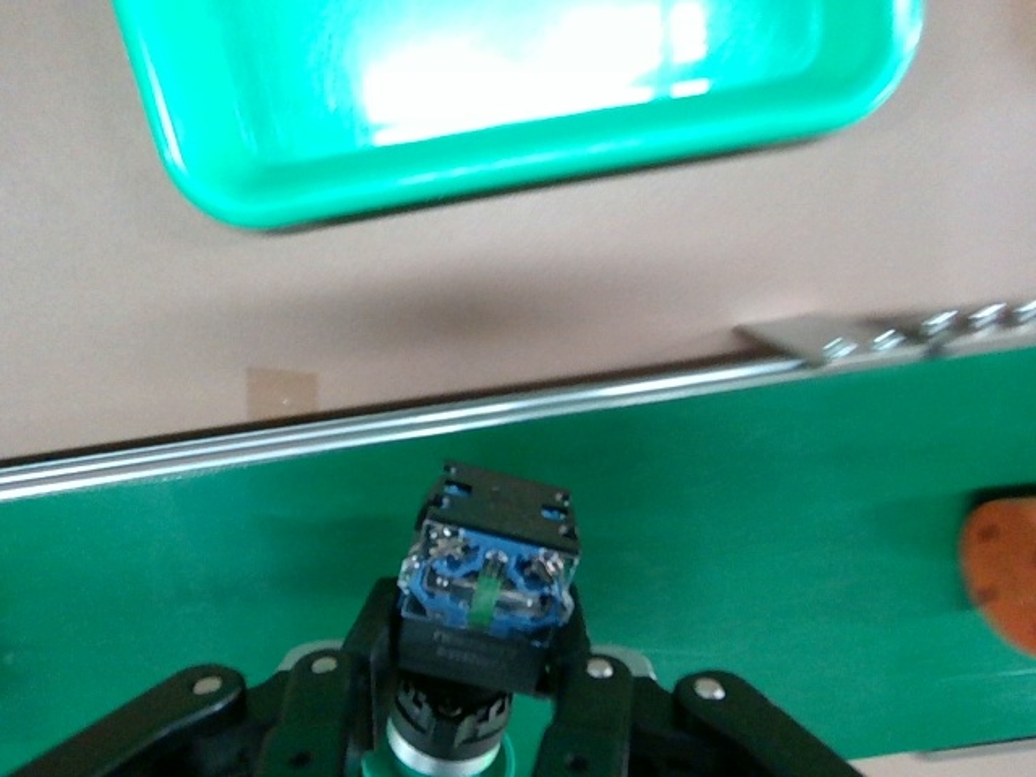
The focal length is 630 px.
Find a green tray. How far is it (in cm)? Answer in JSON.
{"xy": [297, 112], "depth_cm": 22.6}
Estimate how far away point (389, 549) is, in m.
0.20
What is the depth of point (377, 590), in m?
0.15
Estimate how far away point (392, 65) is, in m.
0.22
